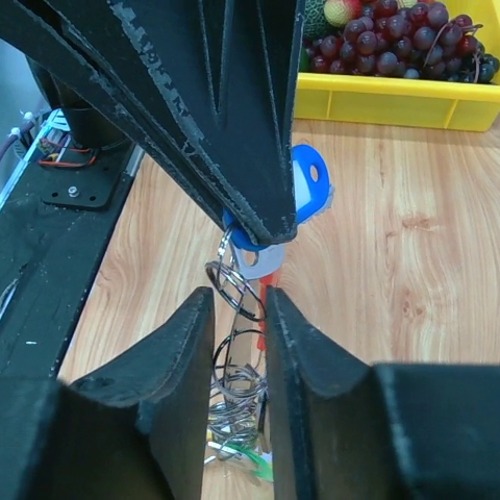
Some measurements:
camera range to the blue-headed key at <310, 186>: 6 in
the black rail at <11, 282> left or right of hand: Left
gripper approach distance the black rail at <11, 282>: 6 in
the blue-headed key at <310, 186> L/R of the fingertips: Right
